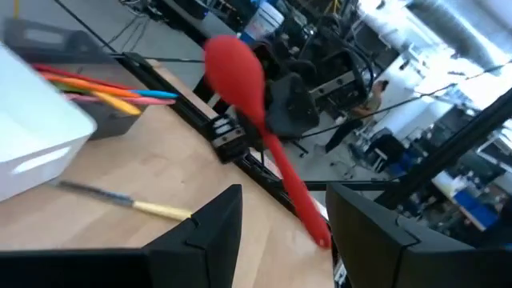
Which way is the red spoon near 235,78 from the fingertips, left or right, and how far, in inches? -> 1.1 in to the left.
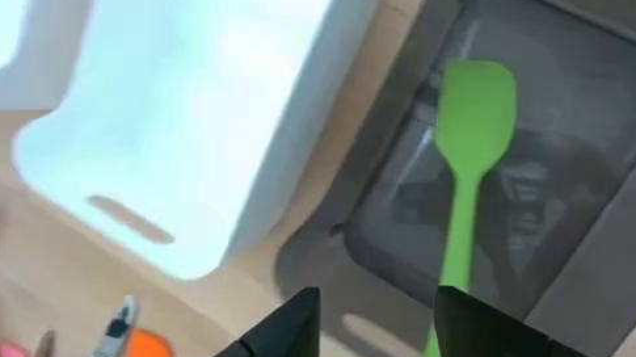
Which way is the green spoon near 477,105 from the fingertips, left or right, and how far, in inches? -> 2.6 in to the right.
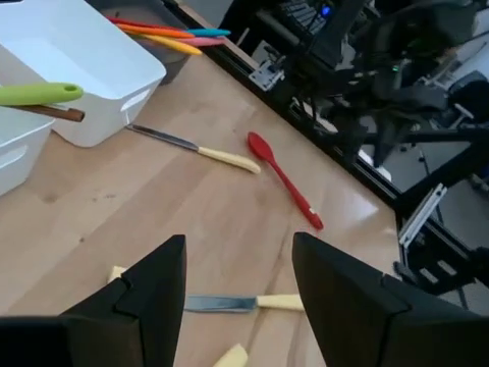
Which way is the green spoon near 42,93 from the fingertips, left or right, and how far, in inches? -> 5.4 in to the left.
